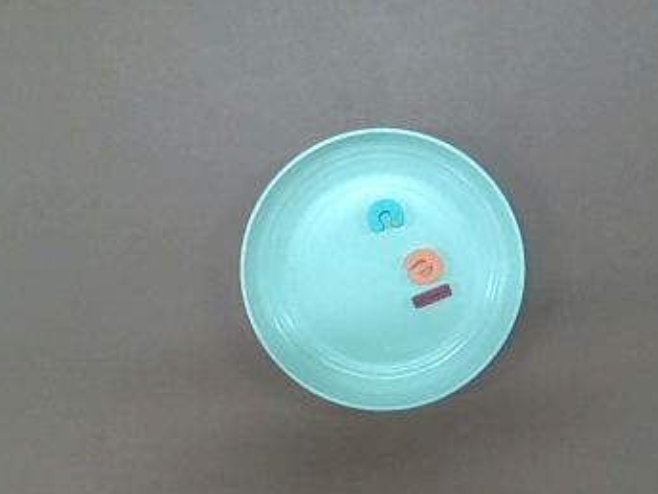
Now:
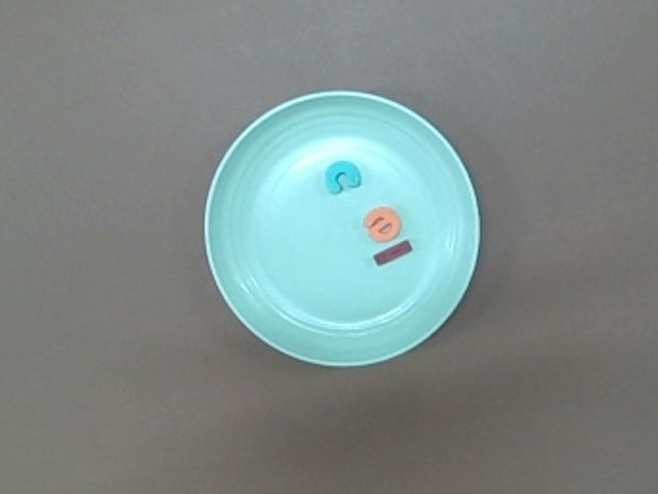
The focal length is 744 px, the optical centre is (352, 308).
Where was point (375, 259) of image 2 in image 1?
[414, 301]
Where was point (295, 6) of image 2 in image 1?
[348, 39]
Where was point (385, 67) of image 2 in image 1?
[436, 107]
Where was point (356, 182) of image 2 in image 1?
[399, 222]
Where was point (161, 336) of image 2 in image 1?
[185, 367]
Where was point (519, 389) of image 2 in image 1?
[551, 442]
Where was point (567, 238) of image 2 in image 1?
[610, 291]
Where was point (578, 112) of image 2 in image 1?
[629, 164]
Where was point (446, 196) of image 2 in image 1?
[491, 241]
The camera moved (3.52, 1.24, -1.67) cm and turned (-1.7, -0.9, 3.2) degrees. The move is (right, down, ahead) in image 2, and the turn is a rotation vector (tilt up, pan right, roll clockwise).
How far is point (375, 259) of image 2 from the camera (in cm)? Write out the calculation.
In image 1: (414, 301)
Lens distortion: small
Without the rotation = (414, 301) rotated by (1.7, 0.9, -3.2) degrees = (425, 275)
Parallax in x = 425 - 375 = 50 px
Pixels from centre = 425 - 352 = 73 px
Depth = (focal length * move right - pixels from centre * move ahead) / parallax = (744 * 3.52 - 73 * (-1.67)) / 50 = (2618.88 - (-121.91)) / 50 = 2740.79 / 50 = 54.8 cm
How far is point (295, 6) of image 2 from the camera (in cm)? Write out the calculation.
In image 1: (348, 39)
Lens distortion: small
Without the rotation = (348, 39) rotated by (1.7, 0.9, -3.2) degrees = (344, 14)
Parallax in x = 344 - 295 = 49 px
Pixels from centre = 344 - 352 = -8 px
Depth = (focal length * move right - pixels from centre * move ahead) / parallax = (744 * 3.52 - (-8) * (-1.67)) / 49 = (2618.88 - 13.36) / 49 = 2605.52 / 49 = 53.2 cm
